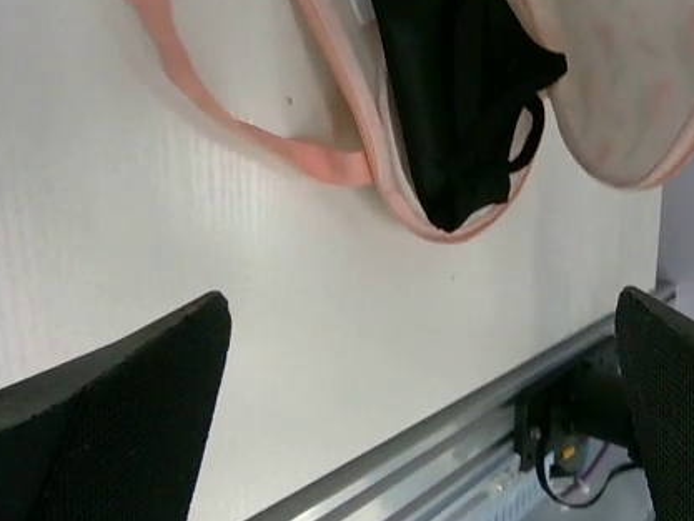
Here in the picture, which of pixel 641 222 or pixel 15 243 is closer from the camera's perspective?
pixel 15 243

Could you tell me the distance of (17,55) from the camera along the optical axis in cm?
22.7

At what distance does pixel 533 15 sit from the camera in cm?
37.9

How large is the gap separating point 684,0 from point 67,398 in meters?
0.33

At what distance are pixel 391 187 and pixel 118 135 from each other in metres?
0.13

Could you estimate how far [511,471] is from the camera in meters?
0.53

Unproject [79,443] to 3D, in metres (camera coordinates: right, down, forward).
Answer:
(-0.035, 0.024, 0.092)

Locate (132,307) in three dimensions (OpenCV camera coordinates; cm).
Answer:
(-8.5, 1.8, 27.5)

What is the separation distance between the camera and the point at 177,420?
12.4 cm

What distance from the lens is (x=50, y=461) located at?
0.09 m

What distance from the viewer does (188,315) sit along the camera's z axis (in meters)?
0.13

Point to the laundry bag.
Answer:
[648,2]

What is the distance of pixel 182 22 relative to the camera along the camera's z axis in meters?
0.27

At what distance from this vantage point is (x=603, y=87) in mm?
354

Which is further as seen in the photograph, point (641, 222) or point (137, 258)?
point (641, 222)

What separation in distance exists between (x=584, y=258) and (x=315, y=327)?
0.34 metres

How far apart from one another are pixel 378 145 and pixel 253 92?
0.07 m

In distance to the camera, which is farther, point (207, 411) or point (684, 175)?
point (684, 175)
